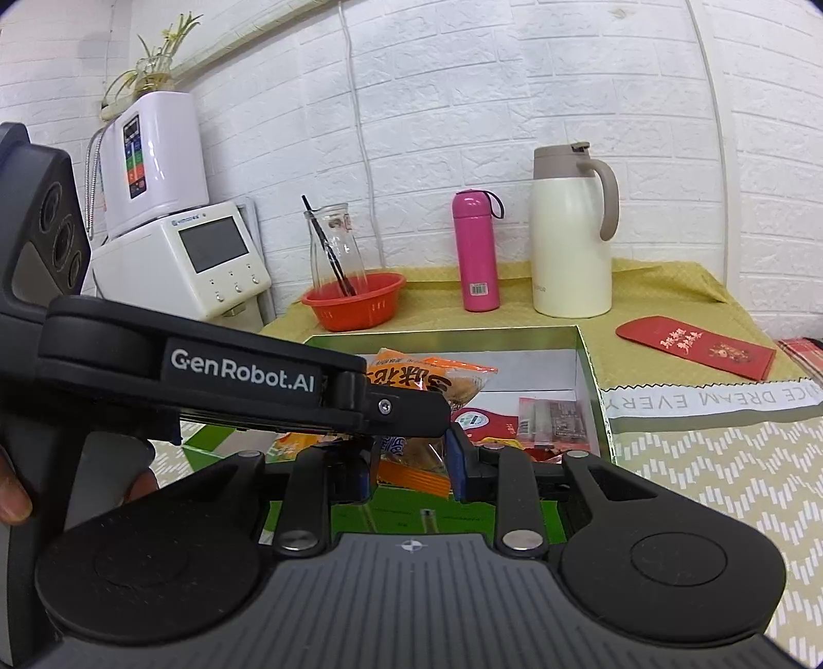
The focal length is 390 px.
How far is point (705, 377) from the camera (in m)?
0.316
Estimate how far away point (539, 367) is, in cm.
34.9
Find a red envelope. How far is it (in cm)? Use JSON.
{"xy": [669, 335], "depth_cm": 41.2}
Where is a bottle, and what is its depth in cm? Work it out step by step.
Pixel: (472, 212)
Endpoints: (478, 190), (478, 311)
Size in pixels = 311 - 190 = 121 px
Real size ≈ 19.8 cm
Distance from the camera = focal length * real size / size in pixels = 390 * 19.8 / 121 = 63.8 cm
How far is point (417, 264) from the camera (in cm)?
72.1
